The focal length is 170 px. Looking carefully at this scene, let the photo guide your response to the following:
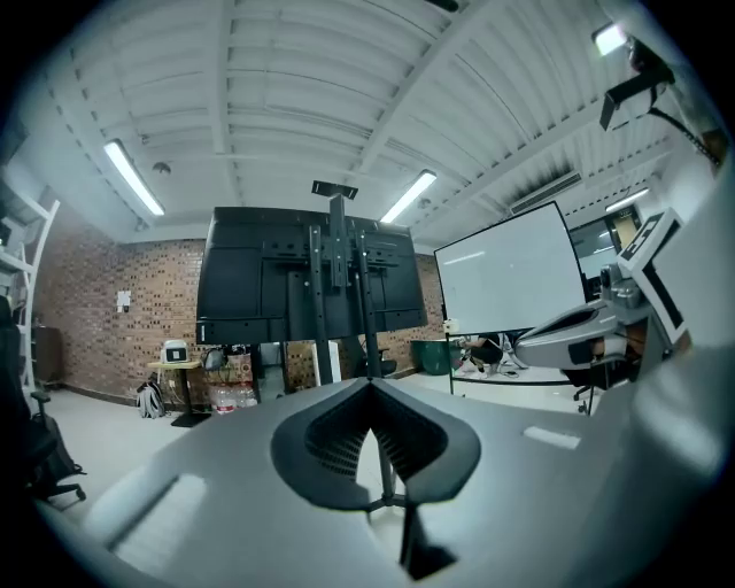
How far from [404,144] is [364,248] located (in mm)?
1706

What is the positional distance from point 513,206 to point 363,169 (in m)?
2.717

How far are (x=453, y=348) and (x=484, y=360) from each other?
21.31 inches

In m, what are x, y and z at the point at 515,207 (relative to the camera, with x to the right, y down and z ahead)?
(2.609, -1.528, 2.301)

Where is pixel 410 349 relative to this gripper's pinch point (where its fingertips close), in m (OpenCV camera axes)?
(0.820, 0.990, 3.002)

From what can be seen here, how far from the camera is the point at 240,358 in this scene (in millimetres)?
1629

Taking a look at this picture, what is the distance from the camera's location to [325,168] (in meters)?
1.621

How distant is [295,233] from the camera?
2.643 feet

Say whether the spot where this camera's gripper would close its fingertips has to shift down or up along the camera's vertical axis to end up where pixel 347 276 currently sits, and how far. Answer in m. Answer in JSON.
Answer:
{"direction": "up", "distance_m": 0.133}

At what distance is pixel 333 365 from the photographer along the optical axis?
210.0cm

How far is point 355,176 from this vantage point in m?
1.752

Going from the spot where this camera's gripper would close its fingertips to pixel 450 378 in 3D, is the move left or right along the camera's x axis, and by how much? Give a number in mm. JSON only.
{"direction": "right", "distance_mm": 828}

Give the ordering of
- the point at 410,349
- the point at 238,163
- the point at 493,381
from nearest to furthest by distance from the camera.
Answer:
the point at 493,381 < the point at 238,163 < the point at 410,349

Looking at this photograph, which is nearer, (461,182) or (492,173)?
(492,173)

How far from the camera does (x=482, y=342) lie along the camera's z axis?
8.114 ft

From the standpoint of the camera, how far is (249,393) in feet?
5.142

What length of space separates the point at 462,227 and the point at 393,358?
3111 millimetres

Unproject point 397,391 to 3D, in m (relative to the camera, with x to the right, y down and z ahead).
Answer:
(0.017, 0.053, 0.087)

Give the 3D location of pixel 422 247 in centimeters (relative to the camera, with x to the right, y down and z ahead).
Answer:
(129.8, -109.0, 386.6)

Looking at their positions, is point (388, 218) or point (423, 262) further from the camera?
point (423, 262)

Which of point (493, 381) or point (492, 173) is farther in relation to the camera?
point (492, 173)

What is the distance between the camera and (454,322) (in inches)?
58.69

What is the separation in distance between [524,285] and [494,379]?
168.4 centimetres

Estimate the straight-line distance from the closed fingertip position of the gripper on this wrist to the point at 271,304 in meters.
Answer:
0.710

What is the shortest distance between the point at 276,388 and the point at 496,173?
3.966 metres

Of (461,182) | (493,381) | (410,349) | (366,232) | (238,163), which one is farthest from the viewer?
(410,349)

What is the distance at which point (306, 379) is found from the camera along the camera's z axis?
7.330ft
